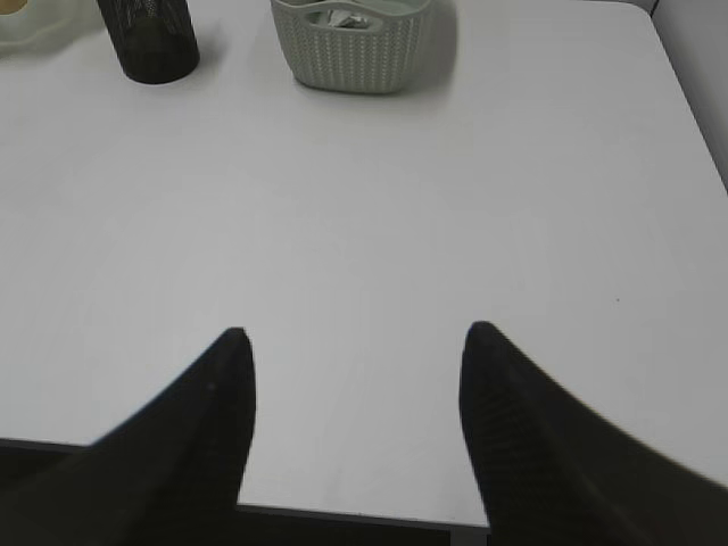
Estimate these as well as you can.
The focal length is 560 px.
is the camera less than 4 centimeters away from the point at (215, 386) no
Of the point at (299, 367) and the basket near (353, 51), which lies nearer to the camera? The point at (299, 367).
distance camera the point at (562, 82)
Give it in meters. The point at (562, 82) sits about 0.545 meters away.
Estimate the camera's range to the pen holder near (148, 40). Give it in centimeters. About 51.7 centimeters from the camera.
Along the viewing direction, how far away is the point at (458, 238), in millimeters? Its depth is about 422 millimeters.
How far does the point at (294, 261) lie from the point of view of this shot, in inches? I'd say 16.1 inches.
